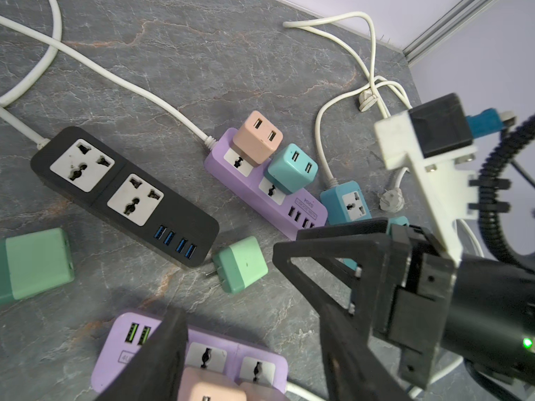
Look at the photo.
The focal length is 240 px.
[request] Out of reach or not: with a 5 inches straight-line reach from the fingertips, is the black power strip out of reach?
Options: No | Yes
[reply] Yes
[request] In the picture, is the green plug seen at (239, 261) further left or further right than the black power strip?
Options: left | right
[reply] right
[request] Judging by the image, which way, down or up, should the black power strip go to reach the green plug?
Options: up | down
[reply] down
